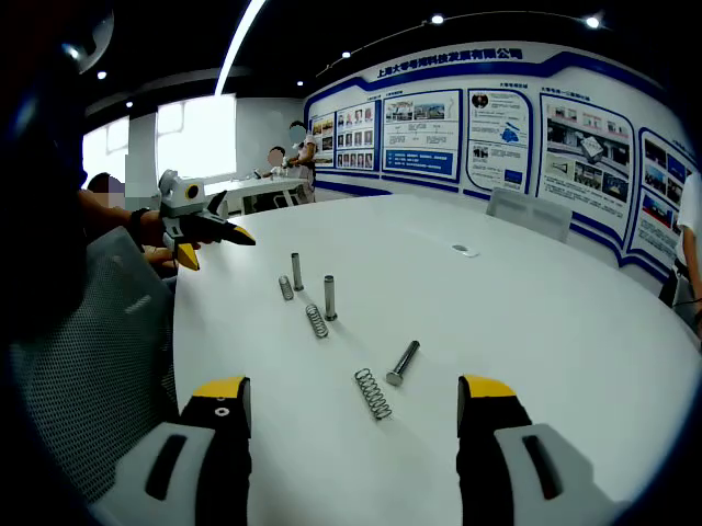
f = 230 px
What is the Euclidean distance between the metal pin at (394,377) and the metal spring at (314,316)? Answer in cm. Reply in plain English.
Roughly 12.8 centimetres in a straight line.
